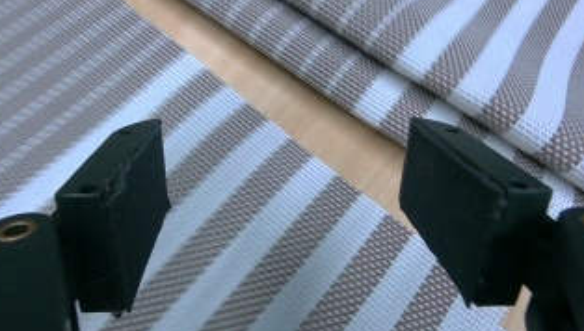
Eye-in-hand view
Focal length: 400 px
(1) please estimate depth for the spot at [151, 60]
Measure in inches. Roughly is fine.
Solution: around 6 inches
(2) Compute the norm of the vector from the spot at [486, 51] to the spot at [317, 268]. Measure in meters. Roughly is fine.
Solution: around 0.11 meters
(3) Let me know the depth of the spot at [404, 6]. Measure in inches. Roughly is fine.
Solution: around 6 inches
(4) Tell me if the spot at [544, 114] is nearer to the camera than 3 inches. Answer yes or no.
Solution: no
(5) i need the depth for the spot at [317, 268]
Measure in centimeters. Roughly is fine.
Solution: around 14 centimeters
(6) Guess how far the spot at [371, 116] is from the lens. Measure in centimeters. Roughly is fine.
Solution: around 16 centimeters
